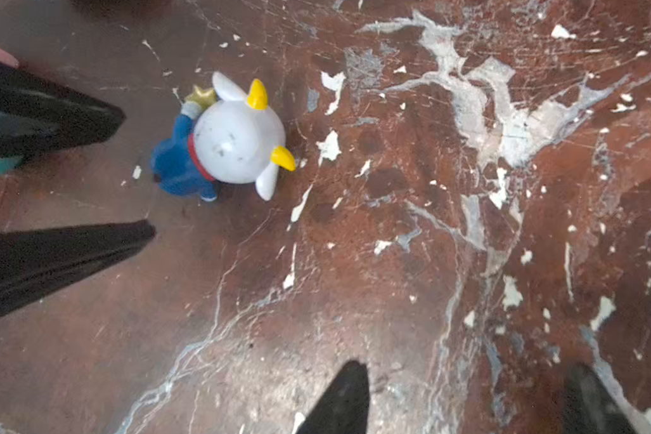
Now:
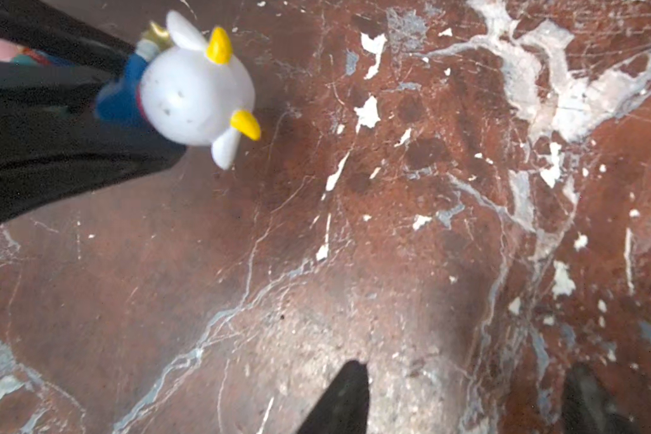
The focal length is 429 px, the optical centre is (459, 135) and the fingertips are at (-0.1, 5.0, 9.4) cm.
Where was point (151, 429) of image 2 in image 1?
out of view
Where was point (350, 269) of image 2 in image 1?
[316, 295]
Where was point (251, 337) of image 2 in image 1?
[221, 368]
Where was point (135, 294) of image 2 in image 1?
[102, 334]
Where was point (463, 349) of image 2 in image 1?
[424, 363]
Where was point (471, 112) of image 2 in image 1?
[426, 143]
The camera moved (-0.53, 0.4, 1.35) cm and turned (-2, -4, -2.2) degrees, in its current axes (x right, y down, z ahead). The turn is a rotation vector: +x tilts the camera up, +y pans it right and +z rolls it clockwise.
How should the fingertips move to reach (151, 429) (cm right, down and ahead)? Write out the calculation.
Same point in image 1: out of view, so can't triangulate
Depth by eye ≈ 14.5 cm
Right of the camera ≈ -10.4 cm
Down from the camera ≈ 9.3 cm
Offset = (right, down, depth) − fingertips = (-10.4, 9.3, 14.5) − (-0.1, 5.0, 9.4) = (-10.3, 4.3, 5.1) cm
Between the fingers? no
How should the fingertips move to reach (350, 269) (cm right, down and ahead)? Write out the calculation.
Same point in image 1: (316, 295)
Lens distortion: small
Corrected for the turn = (316, 295) rotated by (2, 4, 2.2) degrees = (345, 270)
Shift in x = 345 − 350 = -5 px, too small to triangulate
Depth by eye ≈ 14.1 cm
Right of the camera ≈ -3.6 cm
Down from the camera ≈ 4.1 cm
Offset = (right, down, depth) − fingertips = (-3.6, 4.1, 14.1) − (-0.1, 5.0, 9.4) = (-3.5, -0.9, 4.7) cm
Between the fingers? no
